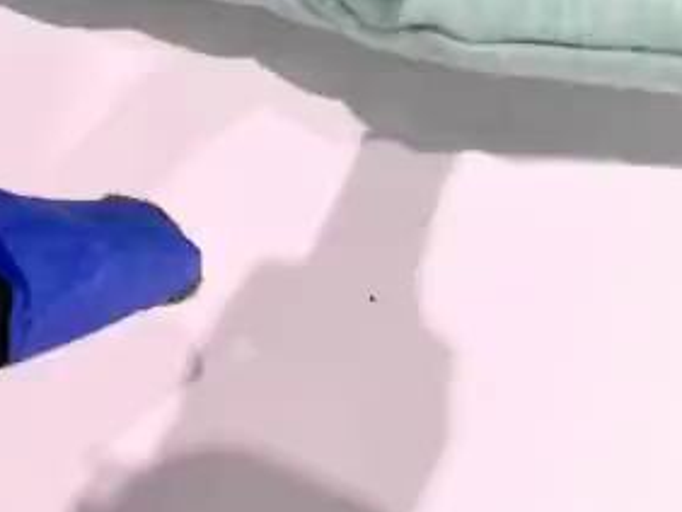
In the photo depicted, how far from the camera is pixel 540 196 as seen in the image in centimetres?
13.7

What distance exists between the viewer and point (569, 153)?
13.6 cm

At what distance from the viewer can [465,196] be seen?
142 mm

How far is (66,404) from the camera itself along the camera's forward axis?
169mm

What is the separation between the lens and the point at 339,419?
0.145m

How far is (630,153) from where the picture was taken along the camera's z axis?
13.2 cm
